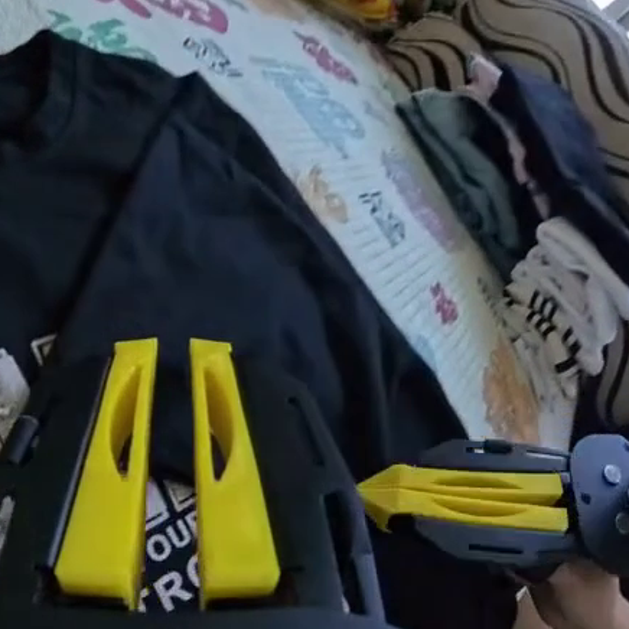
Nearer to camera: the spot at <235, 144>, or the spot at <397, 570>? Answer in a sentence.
That's the spot at <397, 570>.
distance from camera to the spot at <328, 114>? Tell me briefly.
Approximately 50.5 cm.
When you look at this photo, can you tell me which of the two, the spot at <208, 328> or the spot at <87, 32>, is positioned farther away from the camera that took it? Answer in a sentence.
The spot at <87, 32> lies farther out.
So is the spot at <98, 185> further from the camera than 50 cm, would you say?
no
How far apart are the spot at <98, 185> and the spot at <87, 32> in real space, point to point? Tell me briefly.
approx 21.6 cm
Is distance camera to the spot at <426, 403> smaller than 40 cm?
yes
